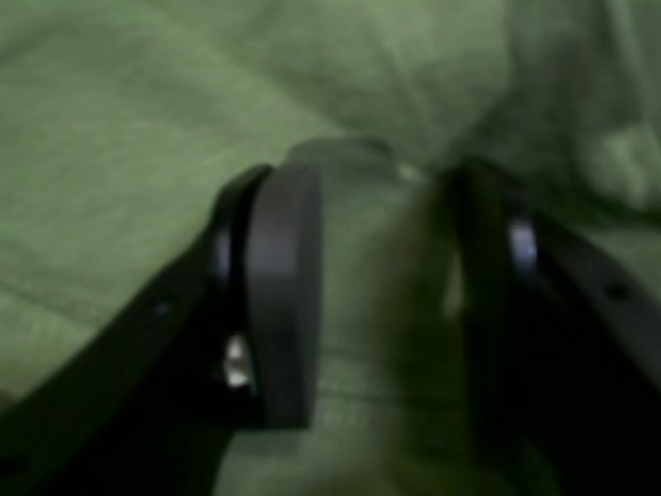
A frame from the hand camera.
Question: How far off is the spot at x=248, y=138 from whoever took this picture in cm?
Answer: 12.0

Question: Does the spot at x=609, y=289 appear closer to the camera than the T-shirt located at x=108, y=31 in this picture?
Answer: yes

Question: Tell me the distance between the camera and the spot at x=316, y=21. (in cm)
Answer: 11.4

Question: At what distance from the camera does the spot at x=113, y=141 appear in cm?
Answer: 12.4

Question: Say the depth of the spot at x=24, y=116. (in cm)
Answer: 12.7

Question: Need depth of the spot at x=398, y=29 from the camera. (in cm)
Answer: 10.9

